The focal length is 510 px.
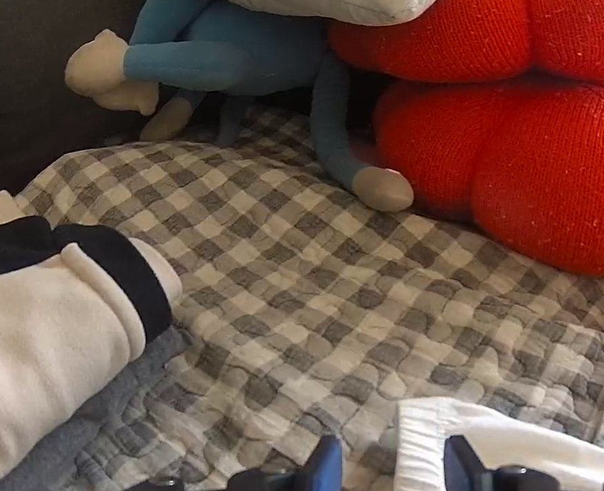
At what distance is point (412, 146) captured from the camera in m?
0.375

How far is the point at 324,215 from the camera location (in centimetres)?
35.3

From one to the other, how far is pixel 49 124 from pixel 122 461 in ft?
1.097

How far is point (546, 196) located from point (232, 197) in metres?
0.217

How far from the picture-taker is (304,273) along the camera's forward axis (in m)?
0.328

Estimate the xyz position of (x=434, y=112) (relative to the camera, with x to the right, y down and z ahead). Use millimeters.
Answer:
(98, -104, 373)

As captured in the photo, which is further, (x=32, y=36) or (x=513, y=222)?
(x=32, y=36)

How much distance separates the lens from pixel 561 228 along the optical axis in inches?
11.67

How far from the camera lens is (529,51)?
32.2 cm

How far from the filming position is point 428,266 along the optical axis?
0.335 meters

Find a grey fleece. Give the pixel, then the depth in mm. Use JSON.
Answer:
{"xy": [21, 480], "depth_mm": 167}

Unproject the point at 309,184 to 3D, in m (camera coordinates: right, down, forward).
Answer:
(0.005, -0.045, 0.373)

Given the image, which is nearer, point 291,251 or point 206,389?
point 206,389

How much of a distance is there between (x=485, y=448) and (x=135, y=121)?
16.64 inches

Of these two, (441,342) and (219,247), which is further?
(219,247)

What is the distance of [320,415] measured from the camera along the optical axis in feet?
0.755

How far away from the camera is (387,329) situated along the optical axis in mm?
285

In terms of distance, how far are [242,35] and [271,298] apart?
0.819ft

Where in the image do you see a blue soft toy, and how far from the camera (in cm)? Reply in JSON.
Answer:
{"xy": [220, 57], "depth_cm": 40.2}
